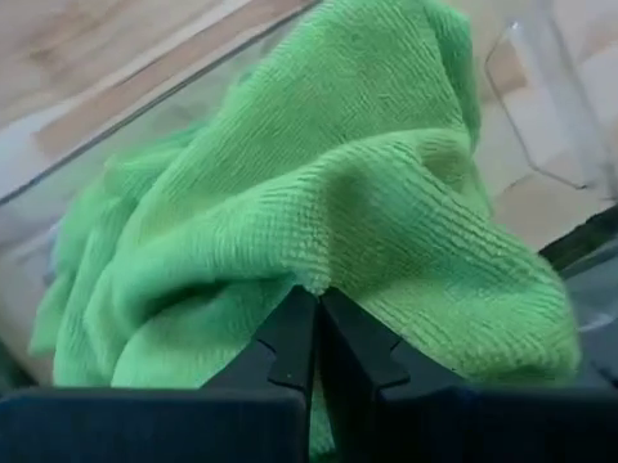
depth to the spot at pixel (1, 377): 22cm
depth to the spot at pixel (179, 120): 23cm
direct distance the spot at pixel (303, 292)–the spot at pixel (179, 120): 17cm
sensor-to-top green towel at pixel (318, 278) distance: 10cm
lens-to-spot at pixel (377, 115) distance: 13cm
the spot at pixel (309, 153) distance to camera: 13cm
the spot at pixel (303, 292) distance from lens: 10cm
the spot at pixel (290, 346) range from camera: 7cm
